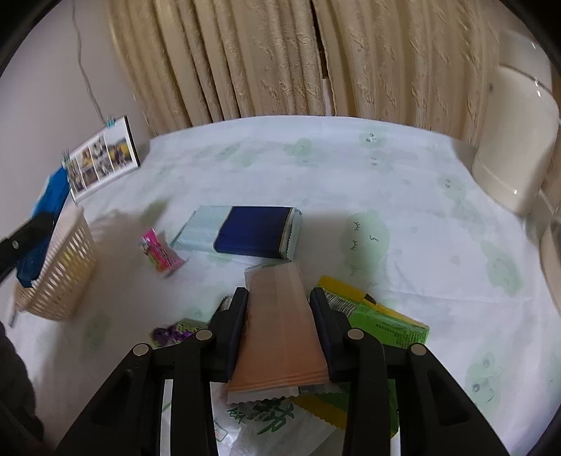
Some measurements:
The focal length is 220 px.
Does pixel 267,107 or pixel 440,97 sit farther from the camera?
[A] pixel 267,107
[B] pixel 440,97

[A] pixel 267,107

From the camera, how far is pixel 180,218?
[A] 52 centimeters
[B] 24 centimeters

[B] 24 centimeters

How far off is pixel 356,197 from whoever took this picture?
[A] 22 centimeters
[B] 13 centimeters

[A] 22 centimeters

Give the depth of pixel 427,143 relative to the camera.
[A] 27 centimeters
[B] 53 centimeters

[A] 27 centimeters

